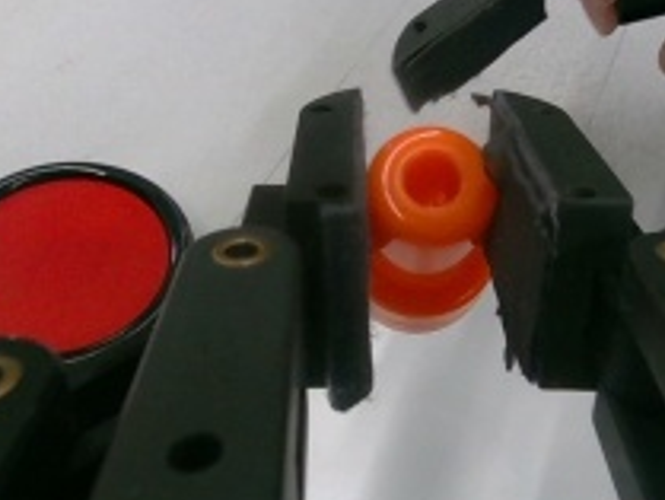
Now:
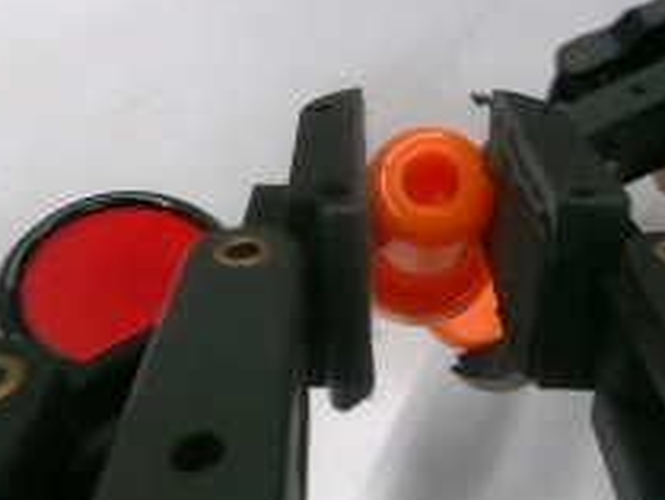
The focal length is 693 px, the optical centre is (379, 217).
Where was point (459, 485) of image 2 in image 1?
[428, 454]
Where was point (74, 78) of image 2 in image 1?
[2, 37]
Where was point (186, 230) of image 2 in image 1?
[128, 201]
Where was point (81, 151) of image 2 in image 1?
[13, 118]
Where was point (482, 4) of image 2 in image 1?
out of view
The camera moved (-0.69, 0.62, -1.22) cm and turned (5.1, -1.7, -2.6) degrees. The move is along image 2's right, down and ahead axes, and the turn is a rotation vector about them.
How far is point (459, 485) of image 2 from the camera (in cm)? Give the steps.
Same point in image 1: (428, 454)
Lens distortion: small
Corrected for the turn = (428, 454) rotated by (-5.1, 1.7, 2.6) degrees = (438, 528)
Parallax in y = 528 - 485 = 43 px
Pixels from centre = 528 - 217 = 311 px
Depth = (focal length * move down - pixels from centre * move ahead) / parallax = (693 * 0.62 - 311 * (-1.22)) / 43 = (429.66 - (-379.42)) / 43 = 809.08 / 43 = 18.8 cm
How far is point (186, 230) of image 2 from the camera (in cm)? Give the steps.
Same point in image 1: (128, 201)
Lens distortion: small
Corrected for the turn = (128, 201) rotated by (-5.1, 1.7, 2.6) degrees = (150, 252)
Parallax in x = 150 - 186 = -36 px
Pixels from centre = 150 - 379 = -229 px
Depth = (focal length * move right - pixels from centre * move ahead) / parallax = (693 * (-0.69) - (-229) * (-1.22)) / (-36) = (-478.17 - 279.38) / (-36) = -757.55 / (-36) = 21.0 cm
